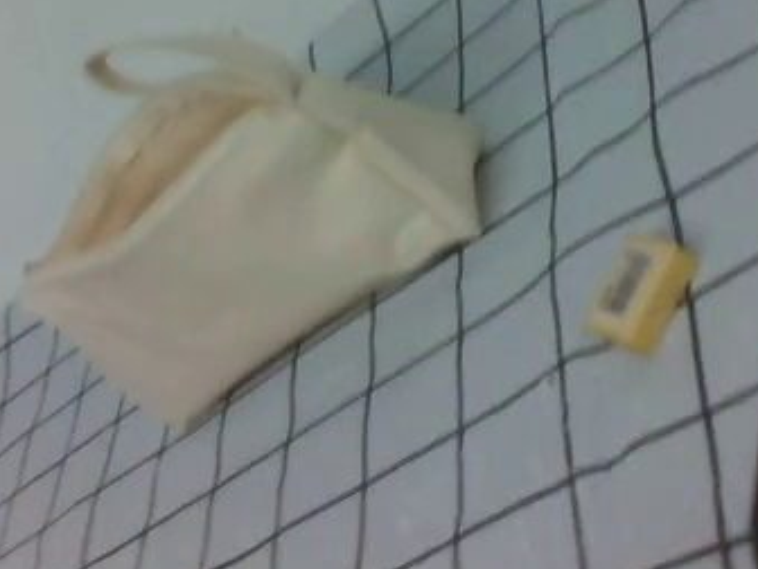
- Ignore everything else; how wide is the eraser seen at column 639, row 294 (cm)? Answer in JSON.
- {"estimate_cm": 2.3}
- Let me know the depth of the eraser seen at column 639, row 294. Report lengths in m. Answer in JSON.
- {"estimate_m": 0.420}
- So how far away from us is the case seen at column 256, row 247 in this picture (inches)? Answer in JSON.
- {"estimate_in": 20.4}
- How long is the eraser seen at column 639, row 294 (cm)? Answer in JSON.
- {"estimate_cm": 3.7}
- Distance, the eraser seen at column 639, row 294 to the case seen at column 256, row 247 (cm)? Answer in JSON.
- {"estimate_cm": 15.7}
